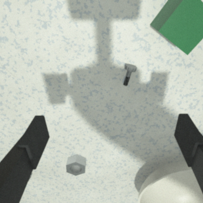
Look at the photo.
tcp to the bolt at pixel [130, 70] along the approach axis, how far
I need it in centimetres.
about 7.1 cm

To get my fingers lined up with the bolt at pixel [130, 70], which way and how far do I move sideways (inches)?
0.7 in to the right

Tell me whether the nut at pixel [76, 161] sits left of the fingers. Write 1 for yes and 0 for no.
1

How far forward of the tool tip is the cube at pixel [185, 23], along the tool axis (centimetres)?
about 5.1 cm

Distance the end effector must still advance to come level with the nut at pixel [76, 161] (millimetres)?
about 70 mm

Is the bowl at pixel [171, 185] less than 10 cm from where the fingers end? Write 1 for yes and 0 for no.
0

